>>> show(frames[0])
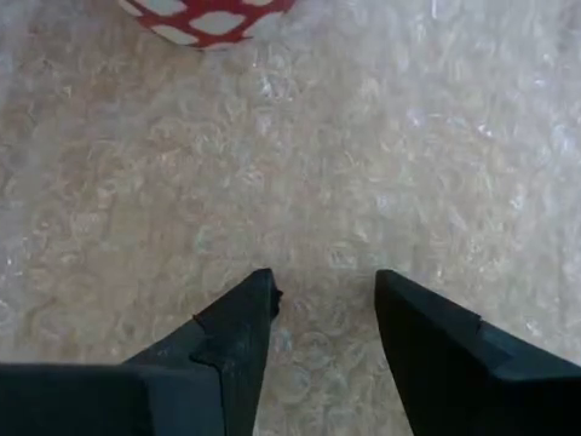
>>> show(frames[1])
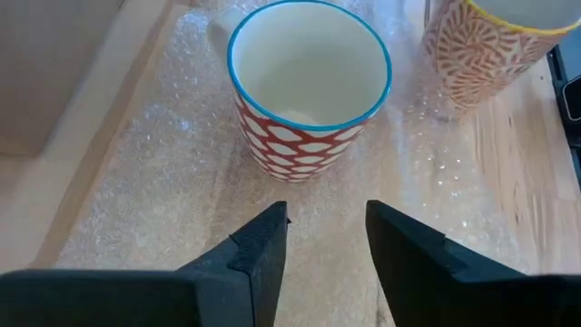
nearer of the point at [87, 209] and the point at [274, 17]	the point at [274, 17]
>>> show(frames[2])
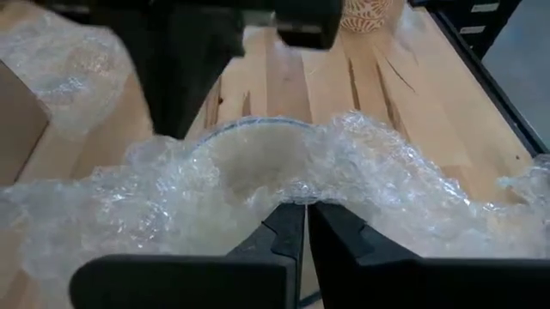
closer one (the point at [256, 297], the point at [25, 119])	the point at [256, 297]
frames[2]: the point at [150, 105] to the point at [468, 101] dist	29.6cm
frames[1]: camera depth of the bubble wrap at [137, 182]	21.9cm
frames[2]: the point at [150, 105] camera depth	16.4cm
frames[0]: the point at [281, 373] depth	10.5cm
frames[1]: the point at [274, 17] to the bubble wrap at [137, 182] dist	15.3cm
